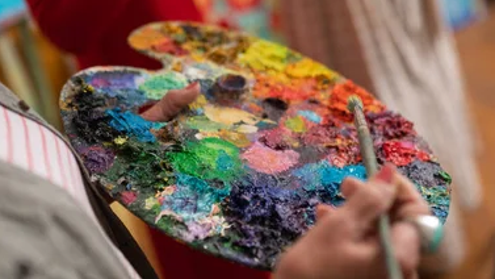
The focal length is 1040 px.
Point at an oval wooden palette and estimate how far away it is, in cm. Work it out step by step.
Position in the image: (234, 140)
Endpoints: (63, 116), (447, 174)
Size in pixels = √((447 − 63)² + (174 − 116)²) = 388 px
Real size ≈ 39.0 cm
Distance from the camera = focal length × real size / size in pixels = 1040 × 39.0 / 388 = 104.5 cm
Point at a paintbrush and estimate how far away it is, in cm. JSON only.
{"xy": [384, 224], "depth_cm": 87.6}
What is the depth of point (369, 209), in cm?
88.0
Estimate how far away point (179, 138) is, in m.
1.047
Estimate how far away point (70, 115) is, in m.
1.048
